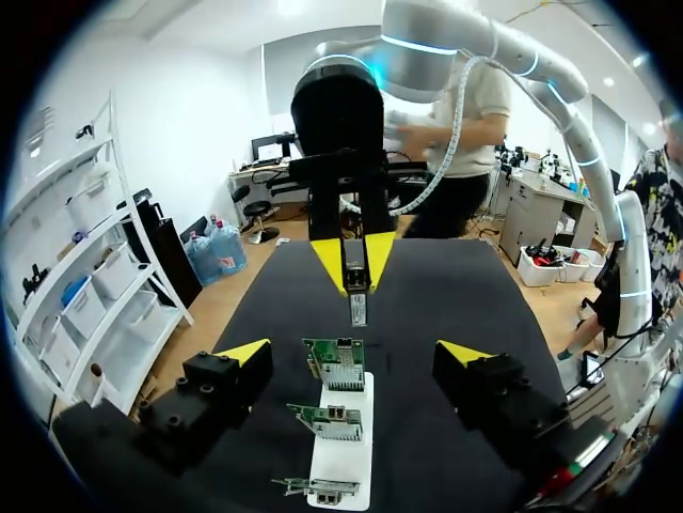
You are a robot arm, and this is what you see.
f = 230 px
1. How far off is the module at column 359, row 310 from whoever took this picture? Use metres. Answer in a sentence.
Seen from the camera, the module at column 359, row 310 lies at a depth of 0.169 metres.
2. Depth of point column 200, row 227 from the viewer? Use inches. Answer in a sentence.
The estimated depth of point column 200, row 227 from the camera is 76.3 inches.
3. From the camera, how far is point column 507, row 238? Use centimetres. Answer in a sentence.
In this image, the depth of point column 507, row 238 is roughly 174.3 centimetres.
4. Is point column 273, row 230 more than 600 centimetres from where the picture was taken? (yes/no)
No
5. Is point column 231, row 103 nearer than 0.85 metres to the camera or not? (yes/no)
No
